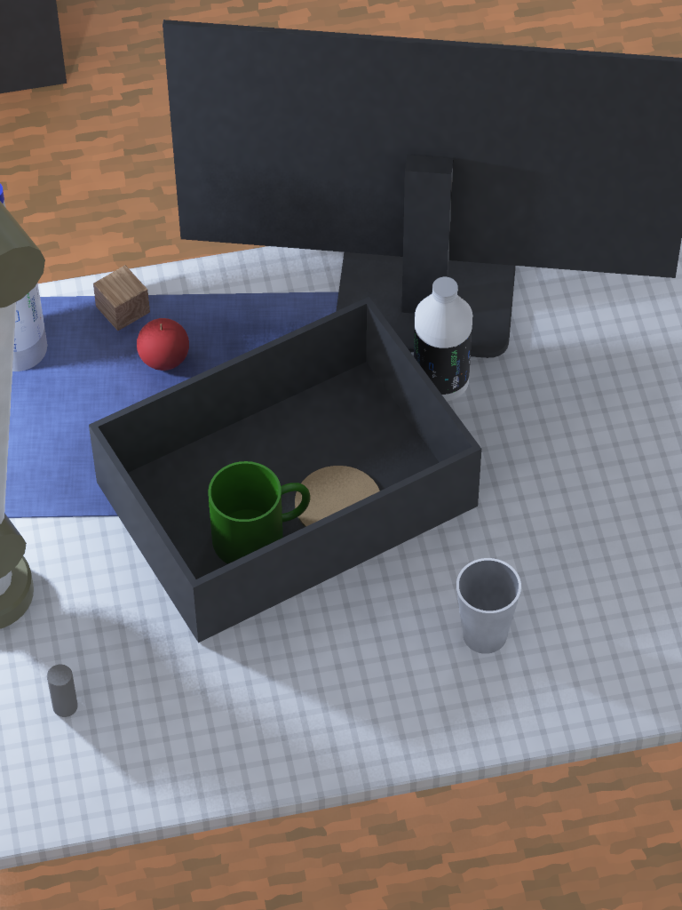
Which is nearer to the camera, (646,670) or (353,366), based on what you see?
(646,670)

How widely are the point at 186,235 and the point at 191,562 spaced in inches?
17.05

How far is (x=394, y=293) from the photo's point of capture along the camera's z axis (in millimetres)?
3370

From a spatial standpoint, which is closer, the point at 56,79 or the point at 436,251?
the point at 436,251

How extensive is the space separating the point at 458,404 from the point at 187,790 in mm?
619

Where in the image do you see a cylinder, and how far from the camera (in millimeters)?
(62, 690), 2988 millimeters

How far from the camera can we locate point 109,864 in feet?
12.828

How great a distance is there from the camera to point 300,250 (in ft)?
11.244

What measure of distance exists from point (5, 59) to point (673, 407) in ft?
6.092

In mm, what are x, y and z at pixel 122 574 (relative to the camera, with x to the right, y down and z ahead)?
(-257, 141, 3147)

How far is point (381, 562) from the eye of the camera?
10.348ft

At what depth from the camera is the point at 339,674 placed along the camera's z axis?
120.77 inches

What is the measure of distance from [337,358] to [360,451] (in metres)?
0.124

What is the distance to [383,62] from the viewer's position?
3.023 metres

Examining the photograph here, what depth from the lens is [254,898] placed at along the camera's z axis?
12.723ft

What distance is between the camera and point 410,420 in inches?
128.35

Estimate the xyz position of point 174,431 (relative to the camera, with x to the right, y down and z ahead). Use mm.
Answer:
(-200, -28, 3210)

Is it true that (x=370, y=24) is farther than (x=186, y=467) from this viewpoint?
Yes

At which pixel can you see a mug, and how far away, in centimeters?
[249,508], 318.6 centimeters
